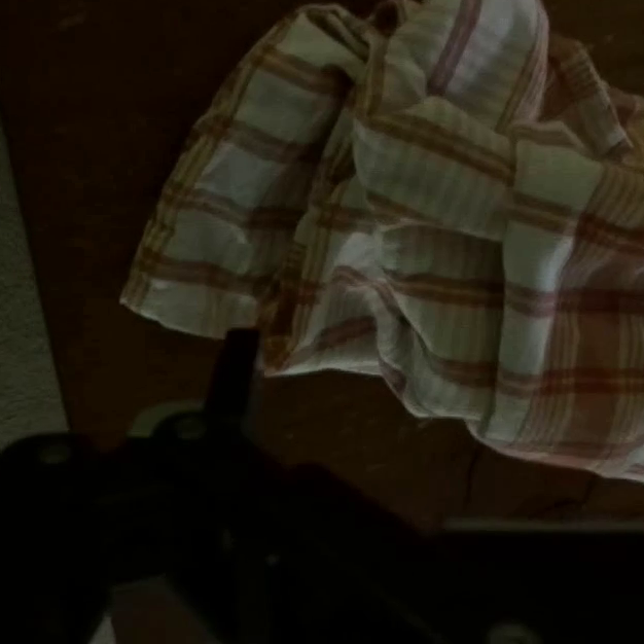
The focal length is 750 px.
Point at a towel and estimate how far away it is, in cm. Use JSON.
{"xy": [466, 220], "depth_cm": 25.0}
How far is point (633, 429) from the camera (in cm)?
28.1
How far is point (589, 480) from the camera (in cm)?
49.2
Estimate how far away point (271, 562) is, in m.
0.094
